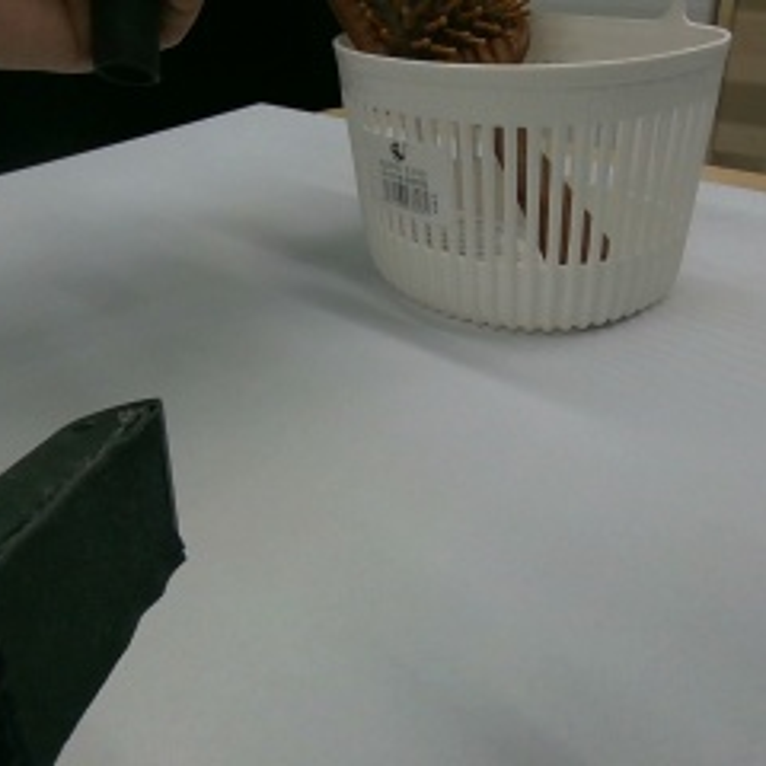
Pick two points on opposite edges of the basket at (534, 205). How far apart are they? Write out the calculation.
Physical size ≈ 13.5 cm
Edges: (355, 165), (700, 165)
Apparent size = 700 − 355 = 345 px
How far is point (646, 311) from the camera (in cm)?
29.2
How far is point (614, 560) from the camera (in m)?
0.182
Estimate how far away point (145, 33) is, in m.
0.266
